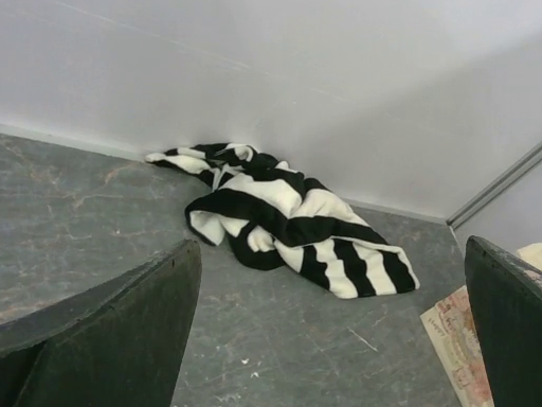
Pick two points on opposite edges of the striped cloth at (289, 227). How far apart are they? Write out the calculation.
True span ≈ 53.7 cm
Endpoints: (161, 153), (401, 292)
Span in pixels = √((401 − 161)² + (292 − 153)²) = 277 px
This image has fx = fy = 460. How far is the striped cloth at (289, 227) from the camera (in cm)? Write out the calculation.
Distance from the camera = focal length × true span ÷ span in pixels = 460 × 53.7 ÷ 277 = 89.2 cm
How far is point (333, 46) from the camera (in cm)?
74.3
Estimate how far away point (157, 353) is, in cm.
11.2
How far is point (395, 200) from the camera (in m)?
1.109
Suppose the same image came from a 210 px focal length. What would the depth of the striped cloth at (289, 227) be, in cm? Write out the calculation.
Distance from the camera = focal length × true span ÷ span in pixels = 210 × 53.7 ÷ 277 = 40.7 cm
